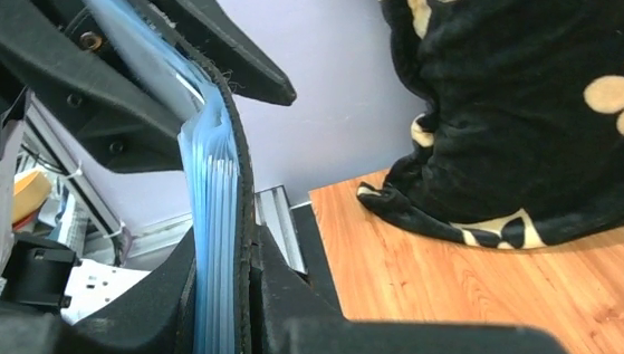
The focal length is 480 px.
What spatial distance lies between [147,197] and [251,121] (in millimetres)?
221

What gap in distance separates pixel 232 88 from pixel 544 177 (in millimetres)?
491

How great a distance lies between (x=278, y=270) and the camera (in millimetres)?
103

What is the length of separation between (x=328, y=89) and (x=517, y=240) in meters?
0.325

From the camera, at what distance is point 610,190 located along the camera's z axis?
0.602m

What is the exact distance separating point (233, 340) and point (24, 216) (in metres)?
0.825

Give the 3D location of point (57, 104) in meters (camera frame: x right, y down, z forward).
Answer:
(-0.110, -0.031, 0.195)

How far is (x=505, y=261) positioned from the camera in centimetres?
64.8

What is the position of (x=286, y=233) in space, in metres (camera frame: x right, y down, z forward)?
(-0.042, 0.089, 0.755)

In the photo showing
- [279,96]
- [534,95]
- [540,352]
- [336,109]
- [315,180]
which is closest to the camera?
[540,352]

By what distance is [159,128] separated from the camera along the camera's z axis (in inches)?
7.19

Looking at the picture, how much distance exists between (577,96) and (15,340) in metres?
0.585

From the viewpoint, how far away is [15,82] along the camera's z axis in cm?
27.5

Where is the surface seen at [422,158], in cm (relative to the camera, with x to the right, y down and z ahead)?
(14.7, -2.6, 67.5)

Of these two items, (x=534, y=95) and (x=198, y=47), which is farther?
(x=534, y=95)

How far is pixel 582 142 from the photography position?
558 mm

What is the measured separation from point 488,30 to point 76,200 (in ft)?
2.028

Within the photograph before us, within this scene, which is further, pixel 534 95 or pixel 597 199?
pixel 597 199

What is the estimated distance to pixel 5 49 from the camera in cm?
17.1

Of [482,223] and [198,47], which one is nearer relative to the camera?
[198,47]

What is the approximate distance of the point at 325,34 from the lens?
66.2 centimetres

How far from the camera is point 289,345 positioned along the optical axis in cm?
3.9

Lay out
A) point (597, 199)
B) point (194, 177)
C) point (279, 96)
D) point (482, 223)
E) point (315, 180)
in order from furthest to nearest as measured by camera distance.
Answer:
point (315, 180) > point (482, 223) > point (597, 199) > point (279, 96) > point (194, 177)
